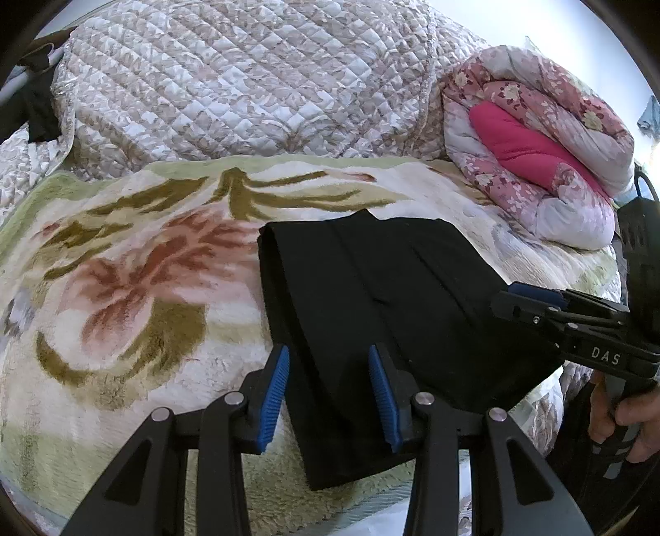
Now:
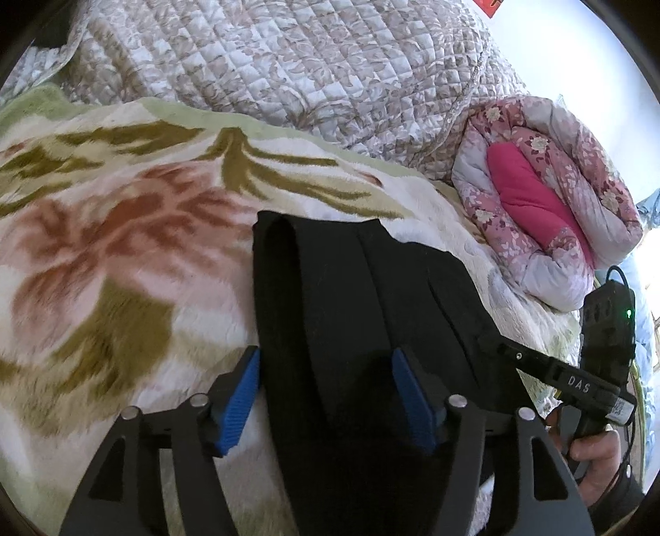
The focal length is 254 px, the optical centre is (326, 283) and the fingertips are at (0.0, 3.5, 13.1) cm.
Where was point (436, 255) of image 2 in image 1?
[421, 224]
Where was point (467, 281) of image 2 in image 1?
[458, 241]
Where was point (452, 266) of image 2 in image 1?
[439, 230]
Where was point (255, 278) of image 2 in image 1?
[261, 276]
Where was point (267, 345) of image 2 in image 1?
[273, 322]
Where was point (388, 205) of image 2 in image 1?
[378, 194]
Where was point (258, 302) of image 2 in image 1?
[265, 292]
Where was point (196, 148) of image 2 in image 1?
[205, 194]
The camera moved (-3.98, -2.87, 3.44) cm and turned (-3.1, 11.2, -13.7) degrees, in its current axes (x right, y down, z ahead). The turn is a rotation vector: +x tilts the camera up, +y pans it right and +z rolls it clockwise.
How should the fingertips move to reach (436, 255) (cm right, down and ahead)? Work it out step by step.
Same point in image 1: (421, 224)
Lens distortion: small
With the camera's turn undone = (421, 224) rotated by (3.1, -11.2, 13.7) degrees = (381, 231)
Parallax in x = 381 - 436 = -55 px
Pixels from centre = 381 - 326 = 55 px
Depth = (focal length * move right - pixels from centre * move ahead) / parallax = (254 * (-3.98) - 55 * 3.44) / (-55) = (-1010.92 - 189.2) / (-55) = -1200.12 / (-55) = 21.8 cm
Right of the camera: about 10.2 cm
Down from the camera: about -2.6 cm
Offset = (right, down, depth) - fingertips = (10.2, -2.6, 21.8) - (0.0, 3.5, 13.1) = (10.2, -6.1, 8.7) cm
Would the fingertips close on that exact spot? no
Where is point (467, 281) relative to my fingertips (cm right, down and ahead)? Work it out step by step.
Same point in image 1: (458, 241)
Lens distortion: noticeable, but triangulation still works here
With the camera's turn undone = (458, 241) rotated by (3.1, -11.2, 13.7) degrees = (408, 255)
Parallax in x = 408 - 467 = -59 px
Pixels from centre = 408 - 326 = 82 px
Depth = (focal length * move right - pixels from centre * move ahead) / parallax = (254 * (-3.98) - 82 * 3.44) / (-59) = (-1010.92 - 282.08) / (-59) = -1293 / (-59) = 21.9 cm
Right of the camera: about 13.6 cm
Down from the camera: about -0.2 cm
Offset = (right, down, depth) - fingertips = (13.6, -0.2, 21.9) - (0.0, 3.5, 13.1) = (13.6, -3.7, 8.8) cm
Would the fingertips close on that exact spot? no
